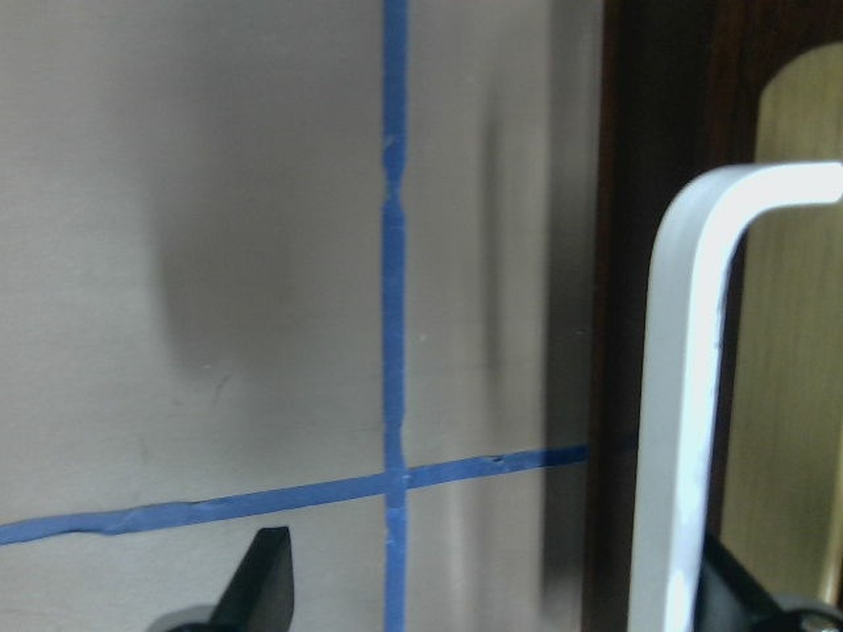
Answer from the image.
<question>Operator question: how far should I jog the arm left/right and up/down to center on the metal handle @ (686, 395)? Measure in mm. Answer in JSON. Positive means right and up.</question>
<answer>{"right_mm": 51, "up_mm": 40}</answer>
